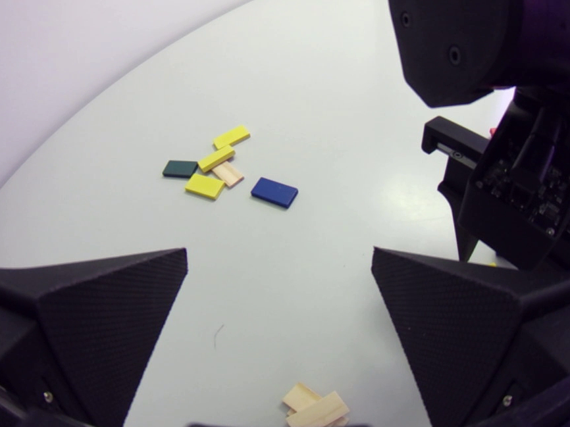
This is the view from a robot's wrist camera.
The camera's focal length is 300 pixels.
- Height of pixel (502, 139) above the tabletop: 15.1 cm
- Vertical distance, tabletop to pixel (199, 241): 0.0 cm
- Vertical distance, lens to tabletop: 23.0 cm
